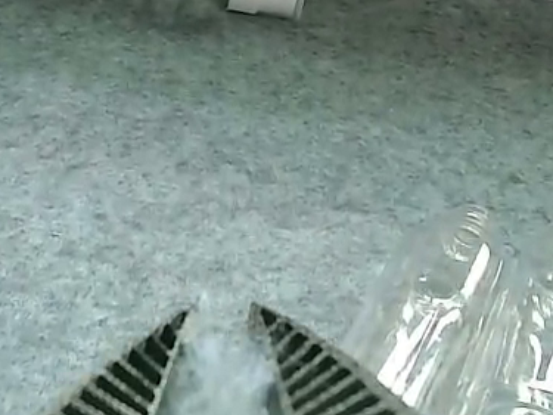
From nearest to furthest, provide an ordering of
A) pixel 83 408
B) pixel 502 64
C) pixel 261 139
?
pixel 83 408
pixel 261 139
pixel 502 64

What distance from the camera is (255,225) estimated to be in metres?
0.27

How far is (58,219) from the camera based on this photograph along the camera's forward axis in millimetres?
251

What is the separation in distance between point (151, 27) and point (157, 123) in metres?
0.08

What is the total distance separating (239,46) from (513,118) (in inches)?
5.81

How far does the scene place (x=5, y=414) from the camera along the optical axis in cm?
19.6

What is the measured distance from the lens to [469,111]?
35.1cm

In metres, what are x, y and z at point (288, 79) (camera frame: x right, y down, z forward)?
(0.006, -0.066, 0.342)

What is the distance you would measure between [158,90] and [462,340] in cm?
17.6

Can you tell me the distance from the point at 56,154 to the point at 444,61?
221 millimetres

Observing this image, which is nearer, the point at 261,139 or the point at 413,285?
the point at 413,285

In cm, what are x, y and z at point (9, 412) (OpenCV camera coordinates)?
(-8.0, 6.2, 19.7)

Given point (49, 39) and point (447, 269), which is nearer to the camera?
point (447, 269)

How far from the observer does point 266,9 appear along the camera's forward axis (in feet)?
1.23

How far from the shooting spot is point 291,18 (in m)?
0.38

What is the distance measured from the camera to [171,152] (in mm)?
288

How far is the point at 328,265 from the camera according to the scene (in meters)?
0.26

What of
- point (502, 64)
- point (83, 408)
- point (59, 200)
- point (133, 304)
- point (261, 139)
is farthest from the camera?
point (502, 64)

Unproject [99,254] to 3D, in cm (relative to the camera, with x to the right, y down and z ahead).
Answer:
(-6.6, 1.7, 24.3)

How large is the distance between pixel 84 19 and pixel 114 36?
2.0 centimetres

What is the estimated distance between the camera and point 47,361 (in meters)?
0.21

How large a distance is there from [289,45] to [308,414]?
0.946 feet

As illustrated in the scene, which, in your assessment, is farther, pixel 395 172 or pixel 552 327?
pixel 395 172
